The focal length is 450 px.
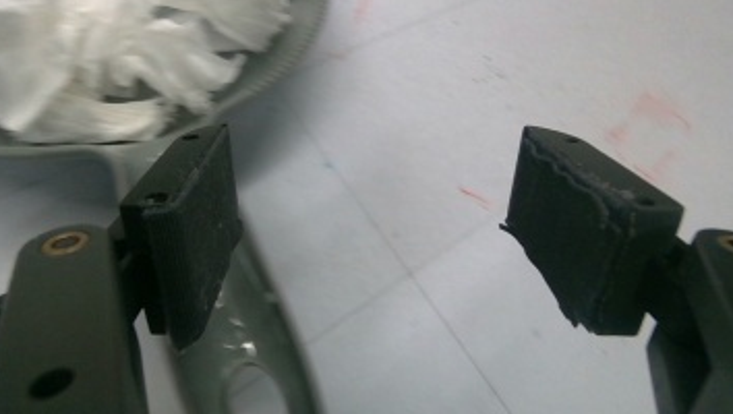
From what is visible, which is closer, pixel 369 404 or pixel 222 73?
pixel 369 404

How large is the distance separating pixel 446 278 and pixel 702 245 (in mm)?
91

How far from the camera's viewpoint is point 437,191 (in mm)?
171

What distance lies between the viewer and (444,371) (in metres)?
0.145

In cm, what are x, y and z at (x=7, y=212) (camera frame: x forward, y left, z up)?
(13.7, 11.4, -0.2)

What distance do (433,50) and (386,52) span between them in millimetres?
22

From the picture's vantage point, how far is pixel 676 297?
0.074 m

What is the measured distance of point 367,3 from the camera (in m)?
0.204

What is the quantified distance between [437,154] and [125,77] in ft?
0.378

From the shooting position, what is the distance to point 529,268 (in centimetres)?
16.6

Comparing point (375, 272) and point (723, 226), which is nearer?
point (375, 272)

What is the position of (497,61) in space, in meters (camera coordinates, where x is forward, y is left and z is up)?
(0.205, -0.059, 0.066)

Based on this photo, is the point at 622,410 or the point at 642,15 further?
the point at 642,15

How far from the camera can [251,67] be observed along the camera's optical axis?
0.170 meters

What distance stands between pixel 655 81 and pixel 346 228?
0.172m

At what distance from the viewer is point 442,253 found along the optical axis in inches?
6.35

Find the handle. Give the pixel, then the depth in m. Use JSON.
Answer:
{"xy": [255, 390], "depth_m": 0.132}

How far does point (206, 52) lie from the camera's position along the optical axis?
15.3 centimetres
